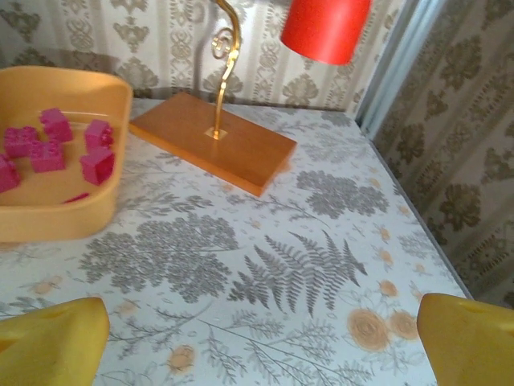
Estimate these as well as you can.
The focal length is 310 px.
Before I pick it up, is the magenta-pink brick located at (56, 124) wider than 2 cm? Yes
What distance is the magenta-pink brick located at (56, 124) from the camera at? 37.9 cm
